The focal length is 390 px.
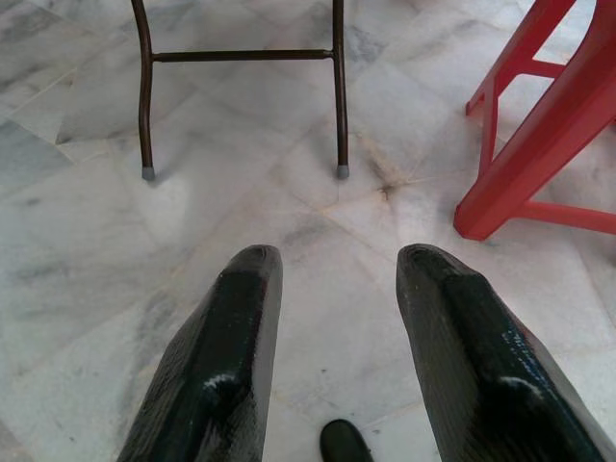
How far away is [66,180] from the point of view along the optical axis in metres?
0.860

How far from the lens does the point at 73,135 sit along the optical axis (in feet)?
2.963

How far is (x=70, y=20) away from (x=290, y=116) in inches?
27.78

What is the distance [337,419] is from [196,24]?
3.251 feet

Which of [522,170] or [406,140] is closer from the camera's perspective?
[522,170]

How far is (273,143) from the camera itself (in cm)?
86.5

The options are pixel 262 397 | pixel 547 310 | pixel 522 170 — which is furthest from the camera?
pixel 547 310

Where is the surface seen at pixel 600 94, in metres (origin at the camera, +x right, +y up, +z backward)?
(0.327, 0.148, -0.438)

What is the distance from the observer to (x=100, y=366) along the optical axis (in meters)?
0.689

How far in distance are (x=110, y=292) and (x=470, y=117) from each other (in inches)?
33.38

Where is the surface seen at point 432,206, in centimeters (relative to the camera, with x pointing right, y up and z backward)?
(24.6, 4.0, -79.0)

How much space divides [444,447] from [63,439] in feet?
2.594

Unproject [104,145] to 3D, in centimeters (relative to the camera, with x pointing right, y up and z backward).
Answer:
(-47.9, 18.5, -88.7)

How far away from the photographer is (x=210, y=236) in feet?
2.580

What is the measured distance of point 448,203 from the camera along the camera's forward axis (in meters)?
0.792

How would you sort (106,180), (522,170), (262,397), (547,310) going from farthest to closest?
(106,180) → (547,310) → (522,170) → (262,397)

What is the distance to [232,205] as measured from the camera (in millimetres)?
811

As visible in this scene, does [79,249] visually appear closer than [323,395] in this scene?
No

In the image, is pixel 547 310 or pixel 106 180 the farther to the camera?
pixel 106 180

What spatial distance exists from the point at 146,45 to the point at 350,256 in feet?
1.885

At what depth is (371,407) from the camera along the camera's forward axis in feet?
2.071

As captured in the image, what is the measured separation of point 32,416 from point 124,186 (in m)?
0.461

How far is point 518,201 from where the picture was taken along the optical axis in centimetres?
62.2
